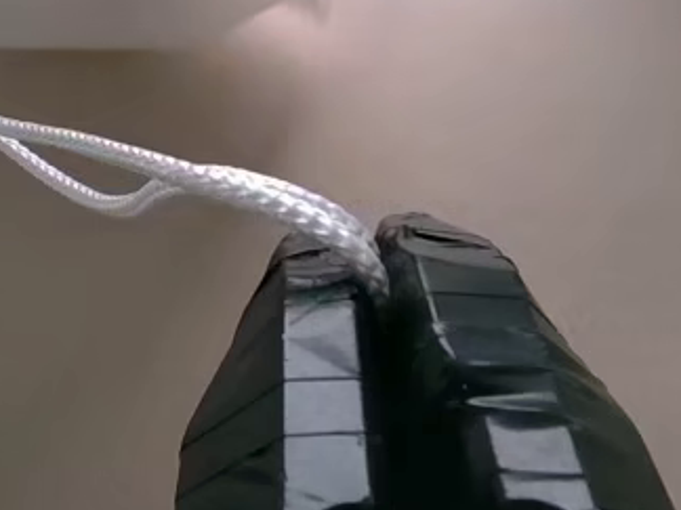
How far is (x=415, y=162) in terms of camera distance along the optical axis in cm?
21.5

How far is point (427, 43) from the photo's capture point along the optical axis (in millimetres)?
234

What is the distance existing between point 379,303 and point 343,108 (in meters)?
0.153

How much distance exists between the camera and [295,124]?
222mm

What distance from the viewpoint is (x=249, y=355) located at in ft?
0.232

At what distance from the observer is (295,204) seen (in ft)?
0.269

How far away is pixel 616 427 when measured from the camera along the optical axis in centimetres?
6.6

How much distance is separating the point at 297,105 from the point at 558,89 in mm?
71

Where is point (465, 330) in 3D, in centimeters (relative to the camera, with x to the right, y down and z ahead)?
(1.0, 0.6, 6.8)

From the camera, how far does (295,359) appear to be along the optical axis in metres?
0.066

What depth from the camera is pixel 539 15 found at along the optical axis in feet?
0.776

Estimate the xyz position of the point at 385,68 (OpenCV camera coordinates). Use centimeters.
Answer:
(1.3, -5.3, 23.1)

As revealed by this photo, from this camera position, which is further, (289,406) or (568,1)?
(568,1)

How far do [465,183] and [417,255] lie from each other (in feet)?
0.452

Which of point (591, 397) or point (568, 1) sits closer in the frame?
point (591, 397)

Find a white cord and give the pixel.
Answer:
(38, 137)
